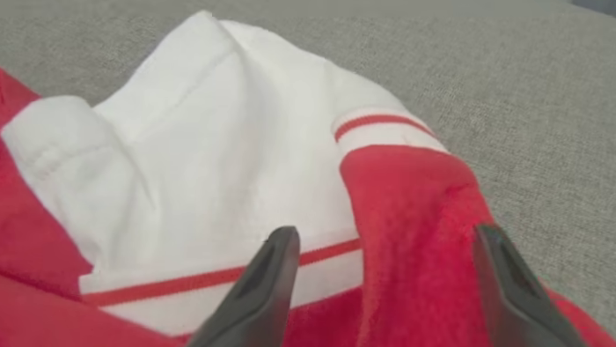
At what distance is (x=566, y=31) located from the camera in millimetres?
218

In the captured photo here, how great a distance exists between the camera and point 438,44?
0.214m

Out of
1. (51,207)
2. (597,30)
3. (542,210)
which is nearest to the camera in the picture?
(51,207)

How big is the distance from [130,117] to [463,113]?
128mm

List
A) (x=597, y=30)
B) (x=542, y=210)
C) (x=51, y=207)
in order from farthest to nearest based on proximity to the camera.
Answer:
(x=597, y=30) > (x=542, y=210) > (x=51, y=207)

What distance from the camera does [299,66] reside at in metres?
0.162

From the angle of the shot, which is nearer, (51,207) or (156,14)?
(51,207)

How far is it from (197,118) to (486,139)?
0.368 ft

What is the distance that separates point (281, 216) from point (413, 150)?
0.044 m

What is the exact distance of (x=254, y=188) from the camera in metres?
0.137

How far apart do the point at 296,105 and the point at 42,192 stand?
76 mm

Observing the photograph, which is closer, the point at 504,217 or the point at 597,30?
the point at 504,217

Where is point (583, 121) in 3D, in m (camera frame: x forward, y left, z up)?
(0.176, -0.122, 0.023)

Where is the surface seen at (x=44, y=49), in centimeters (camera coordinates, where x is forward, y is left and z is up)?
(22.8, 12.5, 6.0)

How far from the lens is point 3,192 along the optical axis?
5.85 inches

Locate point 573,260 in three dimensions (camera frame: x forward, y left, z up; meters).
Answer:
(0.138, -0.091, -0.030)

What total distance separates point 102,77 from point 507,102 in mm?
184

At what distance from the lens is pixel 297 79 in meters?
0.158

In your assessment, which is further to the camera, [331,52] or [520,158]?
[331,52]

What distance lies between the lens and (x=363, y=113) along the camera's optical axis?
0.136 meters

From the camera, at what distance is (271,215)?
0.134 m

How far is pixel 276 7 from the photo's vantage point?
0.784 ft

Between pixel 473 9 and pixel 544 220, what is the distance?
14.1cm
